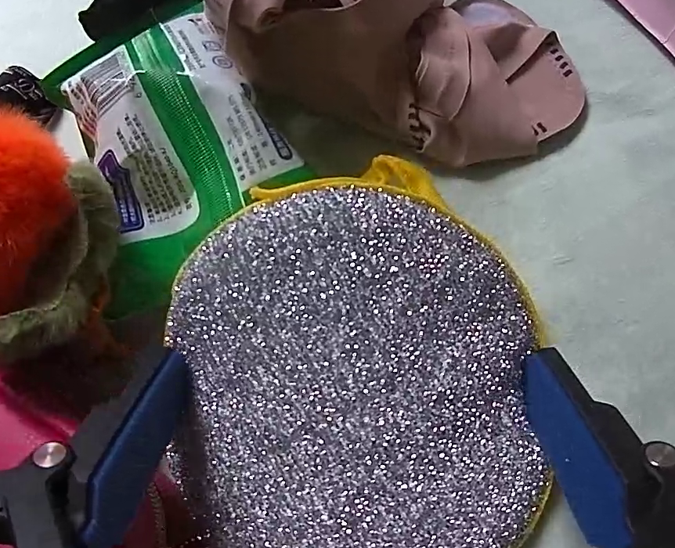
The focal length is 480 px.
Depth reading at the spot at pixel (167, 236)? The z-distance from the camera to the spot at pixel (167, 236) is 108 mm.
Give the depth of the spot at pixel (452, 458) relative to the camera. The range from the camera to the spot at pixel (452, 458) is 87 mm.
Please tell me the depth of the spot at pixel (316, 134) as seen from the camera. Measured from the camera, the spot at pixel (316, 134) is 120 mm away.
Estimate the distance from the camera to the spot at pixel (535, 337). From where the picture was taken, the spot at pixel (535, 337) is about 92 mm away.
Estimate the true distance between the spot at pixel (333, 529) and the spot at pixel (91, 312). The direct distance between the spot at pixel (333, 529) and the spot at pixel (91, 312) works out to 70 mm.
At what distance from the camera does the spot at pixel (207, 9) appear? The distance from the camera to the spot at pixel (207, 9) is 99 mm.
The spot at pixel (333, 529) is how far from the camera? The estimated depth of the spot at pixel (333, 529) from the camera is 85 mm.
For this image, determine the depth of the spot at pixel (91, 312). Measured from the camera, the spot at pixel (91, 312) is 99 mm away.
